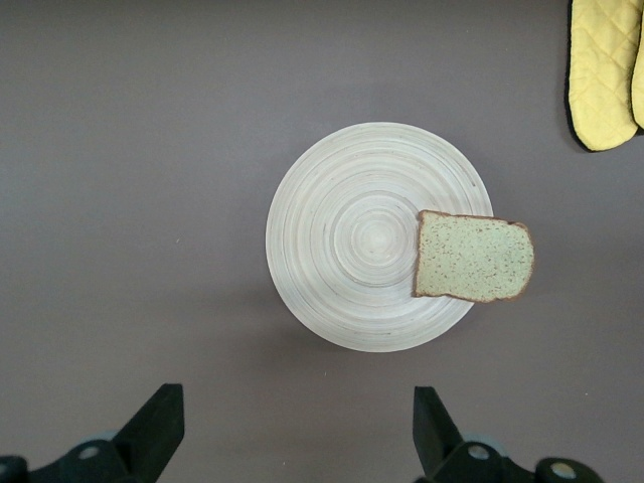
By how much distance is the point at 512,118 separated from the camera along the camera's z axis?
530 mm

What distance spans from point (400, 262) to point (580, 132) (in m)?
0.296

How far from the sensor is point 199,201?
0.533m

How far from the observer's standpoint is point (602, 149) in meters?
0.524

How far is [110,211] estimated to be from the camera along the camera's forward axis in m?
0.531

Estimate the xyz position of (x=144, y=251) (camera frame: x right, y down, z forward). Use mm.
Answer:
(-250, 7, 537)

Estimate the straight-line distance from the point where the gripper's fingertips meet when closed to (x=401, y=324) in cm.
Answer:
38.6

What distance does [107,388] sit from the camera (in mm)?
555

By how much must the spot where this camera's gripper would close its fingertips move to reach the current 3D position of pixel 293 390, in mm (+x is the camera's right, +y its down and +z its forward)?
(-36, 147, 398)

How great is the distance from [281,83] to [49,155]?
0.327 metres

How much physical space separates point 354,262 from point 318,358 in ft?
0.494

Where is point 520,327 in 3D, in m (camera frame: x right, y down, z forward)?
(0.282, 0.118, 0.559)

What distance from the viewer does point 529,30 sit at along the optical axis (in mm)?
518

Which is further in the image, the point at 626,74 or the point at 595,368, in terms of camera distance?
the point at 595,368

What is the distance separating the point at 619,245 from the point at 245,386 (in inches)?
22.46

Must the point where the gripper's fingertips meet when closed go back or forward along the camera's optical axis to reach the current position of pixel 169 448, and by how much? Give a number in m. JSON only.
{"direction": "back", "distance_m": 0.027}

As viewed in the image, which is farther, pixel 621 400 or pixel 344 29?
pixel 621 400

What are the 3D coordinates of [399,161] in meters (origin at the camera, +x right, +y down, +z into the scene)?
(0.098, -0.110, 0.510)

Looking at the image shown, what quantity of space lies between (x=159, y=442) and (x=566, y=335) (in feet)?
1.952

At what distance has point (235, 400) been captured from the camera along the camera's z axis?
561 mm

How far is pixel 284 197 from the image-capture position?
1.655 ft

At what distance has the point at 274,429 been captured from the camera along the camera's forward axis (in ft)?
1.858

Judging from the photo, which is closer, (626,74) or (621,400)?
(626,74)

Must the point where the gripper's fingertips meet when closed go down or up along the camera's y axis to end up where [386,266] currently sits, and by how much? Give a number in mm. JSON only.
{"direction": "up", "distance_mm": 34}

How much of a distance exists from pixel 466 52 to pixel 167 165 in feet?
1.413
